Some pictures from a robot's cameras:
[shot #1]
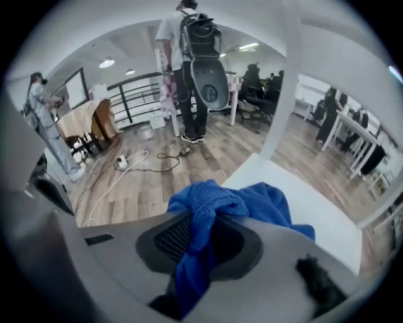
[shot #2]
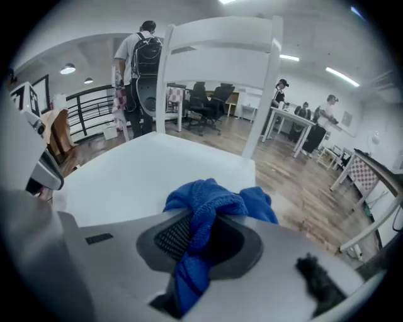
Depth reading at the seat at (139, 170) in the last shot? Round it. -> about 18 cm
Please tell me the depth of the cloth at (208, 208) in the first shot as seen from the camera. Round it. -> about 9 cm
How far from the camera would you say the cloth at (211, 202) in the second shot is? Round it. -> about 9 cm
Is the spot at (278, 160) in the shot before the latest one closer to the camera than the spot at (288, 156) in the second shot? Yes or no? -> yes
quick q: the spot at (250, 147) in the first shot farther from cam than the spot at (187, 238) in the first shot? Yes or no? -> yes
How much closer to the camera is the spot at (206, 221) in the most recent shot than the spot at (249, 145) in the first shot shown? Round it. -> 95 cm
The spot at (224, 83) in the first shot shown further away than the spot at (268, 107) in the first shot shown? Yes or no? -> no
